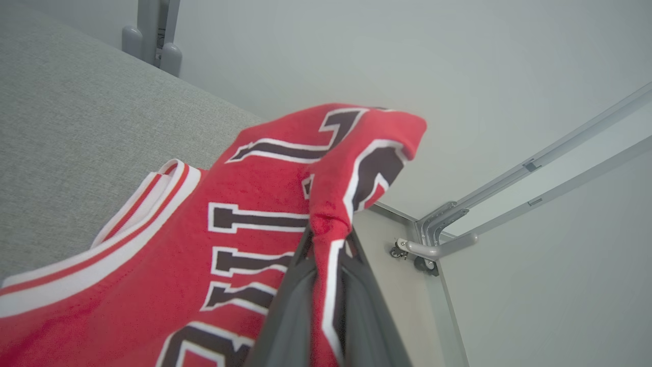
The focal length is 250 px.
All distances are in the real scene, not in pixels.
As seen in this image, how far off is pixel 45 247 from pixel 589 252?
82.6 cm

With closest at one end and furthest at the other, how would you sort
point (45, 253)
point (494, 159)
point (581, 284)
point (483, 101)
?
point (45, 253), point (581, 284), point (483, 101), point (494, 159)

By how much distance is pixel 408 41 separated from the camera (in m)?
0.515

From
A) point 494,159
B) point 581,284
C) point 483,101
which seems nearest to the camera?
point 581,284

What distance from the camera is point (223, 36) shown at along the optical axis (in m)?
0.518

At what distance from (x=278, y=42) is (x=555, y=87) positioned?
64.3cm

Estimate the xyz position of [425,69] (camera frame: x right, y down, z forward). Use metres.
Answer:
(0.223, -0.301, 0.556)

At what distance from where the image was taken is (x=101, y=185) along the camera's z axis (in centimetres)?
20.0

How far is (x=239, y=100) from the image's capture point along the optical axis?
2.045 ft

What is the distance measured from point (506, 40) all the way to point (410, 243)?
0.623 meters

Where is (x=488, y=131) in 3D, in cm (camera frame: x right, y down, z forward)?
(43.6, -19.4, 66.4)

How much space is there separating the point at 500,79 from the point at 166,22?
73.4 cm

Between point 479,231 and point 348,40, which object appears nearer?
point 348,40

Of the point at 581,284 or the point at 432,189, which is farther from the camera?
the point at 432,189

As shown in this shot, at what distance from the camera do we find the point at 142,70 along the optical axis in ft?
0.979

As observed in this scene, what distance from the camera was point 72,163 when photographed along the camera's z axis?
19.5 centimetres

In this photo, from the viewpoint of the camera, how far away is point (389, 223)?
1.010 m

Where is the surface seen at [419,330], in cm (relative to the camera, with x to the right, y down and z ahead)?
(29.2, 39.5, 77.7)

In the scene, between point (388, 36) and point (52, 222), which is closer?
point (52, 222)

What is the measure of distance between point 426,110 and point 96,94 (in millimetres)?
632

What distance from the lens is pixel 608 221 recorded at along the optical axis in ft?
1.644

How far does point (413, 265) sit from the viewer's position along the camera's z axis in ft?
3.118

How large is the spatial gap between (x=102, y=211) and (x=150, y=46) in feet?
1.715
